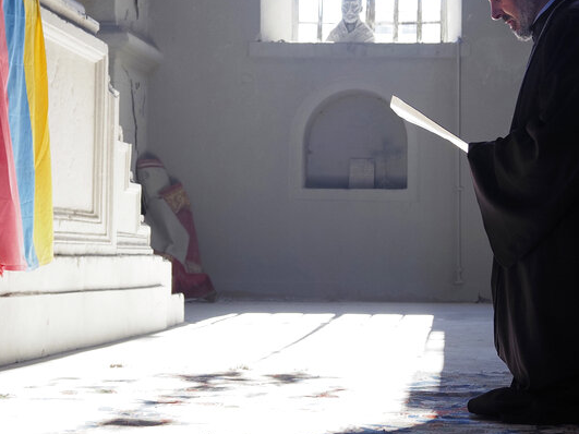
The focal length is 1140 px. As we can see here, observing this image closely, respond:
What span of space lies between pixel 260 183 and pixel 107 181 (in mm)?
4697

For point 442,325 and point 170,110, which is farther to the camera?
point 170,110

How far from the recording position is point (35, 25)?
5.90 m

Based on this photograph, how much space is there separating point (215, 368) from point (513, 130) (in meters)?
1.98

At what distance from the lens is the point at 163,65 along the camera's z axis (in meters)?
11.9

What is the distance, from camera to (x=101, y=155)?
713cm

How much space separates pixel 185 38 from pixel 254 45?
74 cm

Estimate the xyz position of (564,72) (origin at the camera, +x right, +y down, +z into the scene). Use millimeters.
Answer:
(847, -445, 3453)

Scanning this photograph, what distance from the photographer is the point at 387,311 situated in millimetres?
9601

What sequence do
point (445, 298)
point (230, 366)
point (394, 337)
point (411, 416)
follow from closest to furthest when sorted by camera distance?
point (411, 416)
point (230, 366)
point (394, 337)
point (445, 298)

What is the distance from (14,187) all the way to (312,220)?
6.34 meters

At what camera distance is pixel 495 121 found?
11.4 meters

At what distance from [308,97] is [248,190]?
1.14 m

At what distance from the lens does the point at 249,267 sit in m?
11.7

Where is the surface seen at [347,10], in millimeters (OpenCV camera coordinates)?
(613, -2195, 12001)

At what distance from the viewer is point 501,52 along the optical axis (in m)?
11.4

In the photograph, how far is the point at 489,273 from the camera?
11.3 metres

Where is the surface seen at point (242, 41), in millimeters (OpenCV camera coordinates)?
(-488, -1826, 11852)

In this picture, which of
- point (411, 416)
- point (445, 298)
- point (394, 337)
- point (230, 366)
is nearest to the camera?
point (411, 416)

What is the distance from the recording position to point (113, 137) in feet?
24.3

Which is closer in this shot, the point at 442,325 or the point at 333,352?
the point at 333,352

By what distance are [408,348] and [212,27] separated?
6.61 m
